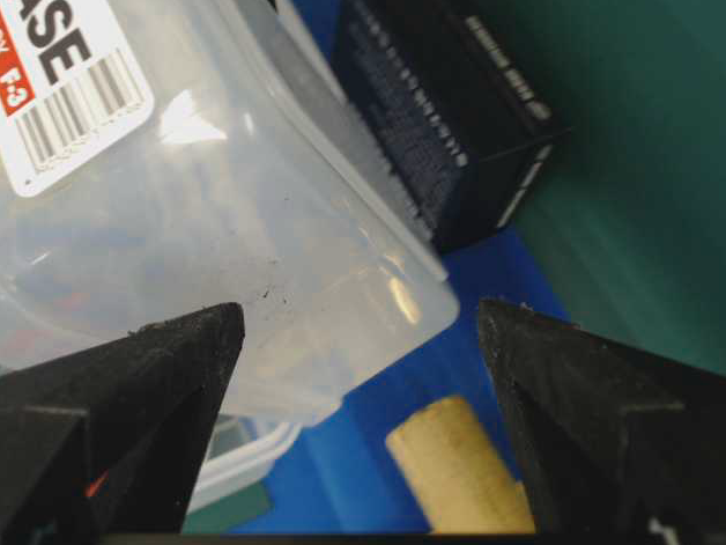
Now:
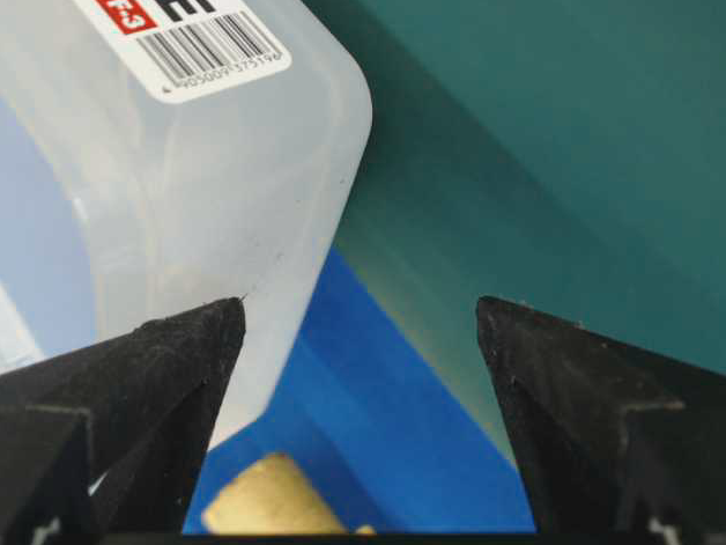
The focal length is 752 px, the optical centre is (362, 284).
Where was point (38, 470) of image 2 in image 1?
on the gripper
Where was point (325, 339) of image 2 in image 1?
hidden
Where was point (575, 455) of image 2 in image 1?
on the gripper
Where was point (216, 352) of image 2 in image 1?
on the gripper
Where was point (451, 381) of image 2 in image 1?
hidden
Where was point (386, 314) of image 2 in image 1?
[559, 299]
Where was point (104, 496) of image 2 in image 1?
on the gripper
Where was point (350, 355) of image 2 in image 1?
hidden
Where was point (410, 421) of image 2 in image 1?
hidden
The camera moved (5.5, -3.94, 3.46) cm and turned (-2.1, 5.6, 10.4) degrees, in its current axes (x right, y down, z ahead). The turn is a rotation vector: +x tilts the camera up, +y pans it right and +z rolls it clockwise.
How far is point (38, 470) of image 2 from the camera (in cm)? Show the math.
Same point in image 1: it moves with the camera, so can't triangulate
Depth ≈ 8.3 cm
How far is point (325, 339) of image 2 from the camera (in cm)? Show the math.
Same point in image 1: hidden, so can't triangulate
Depth ≈ 39.2 cm
